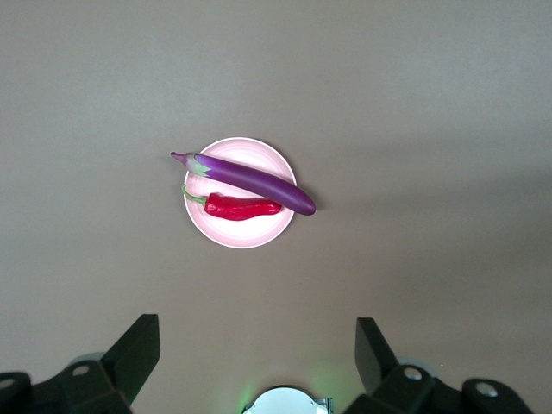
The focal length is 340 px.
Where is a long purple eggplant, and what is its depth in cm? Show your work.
Location: (244, 177)
Opposite edges: (173, 151), (315, 205)
Apparent span = sqrt((315 - 173)^2 + (205 - 151)^2) = 152 px
Physical span ≈ 24.7 cm
Distance from the camera = focal length * physical span / apparent span = 340 * 24.7 / 152 = 55.2 cm
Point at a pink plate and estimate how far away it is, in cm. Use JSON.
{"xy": [254, 232], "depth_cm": 61.4}
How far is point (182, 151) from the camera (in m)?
0.59
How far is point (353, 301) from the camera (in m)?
0.66
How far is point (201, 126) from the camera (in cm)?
57.8
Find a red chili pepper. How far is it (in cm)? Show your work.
Location: (233, 209)
Opposite edges: (188, 198), (274, 214)
Apparent span = sqrt((274 - 188)^2 + (214 - 198)^2) = 87 px
Physical span ≈ 15.2 cm
Distance from the camera = focal length * physical span / apparent span = 340 * 15.2 / 87 = 59.4 cm
